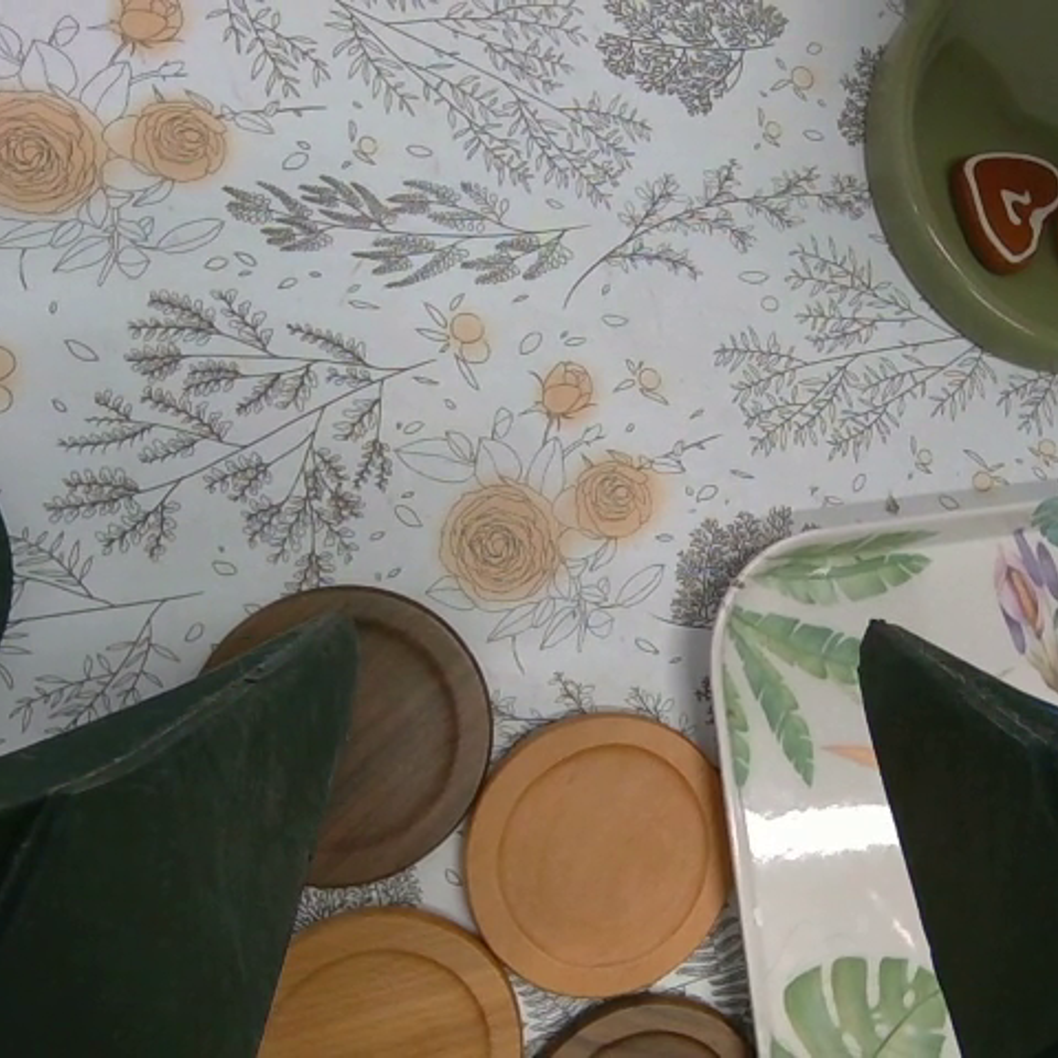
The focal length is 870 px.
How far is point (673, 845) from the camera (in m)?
0.282
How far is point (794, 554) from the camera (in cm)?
29.5
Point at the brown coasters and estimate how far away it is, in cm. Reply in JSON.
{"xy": [589, 849], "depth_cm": 27.6}
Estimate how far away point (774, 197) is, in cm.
31.7
